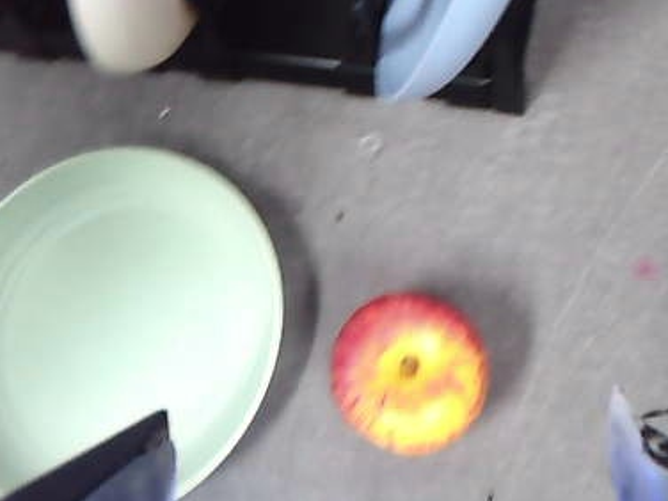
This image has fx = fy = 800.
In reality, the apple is 0.066 meters wide.
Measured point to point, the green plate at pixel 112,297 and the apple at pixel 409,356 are 0.197 meters apart.
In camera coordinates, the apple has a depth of 0.340 meters.
